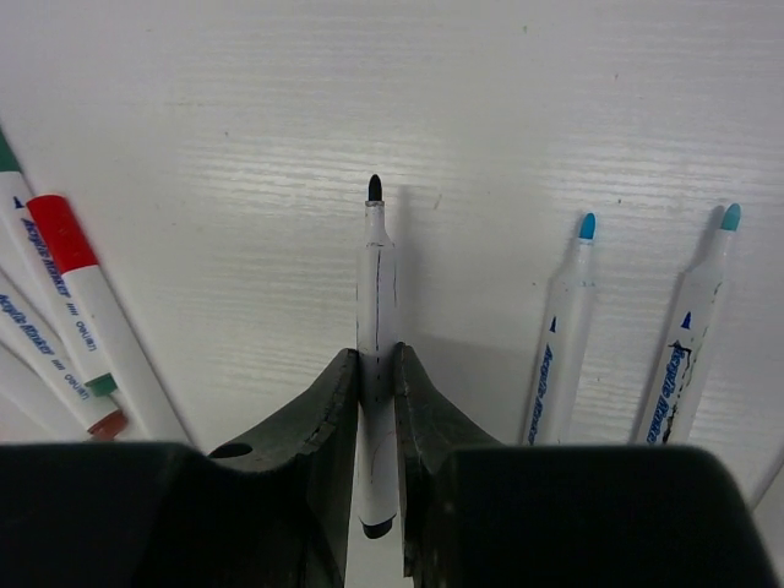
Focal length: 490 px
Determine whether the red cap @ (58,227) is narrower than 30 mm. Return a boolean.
true
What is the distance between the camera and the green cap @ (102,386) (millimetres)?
186
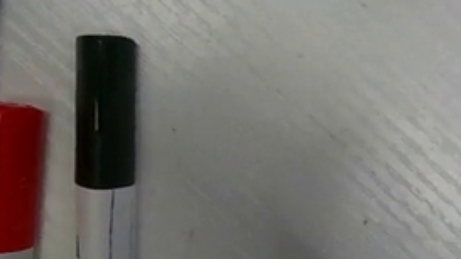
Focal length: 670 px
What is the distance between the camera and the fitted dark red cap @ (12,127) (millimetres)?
134
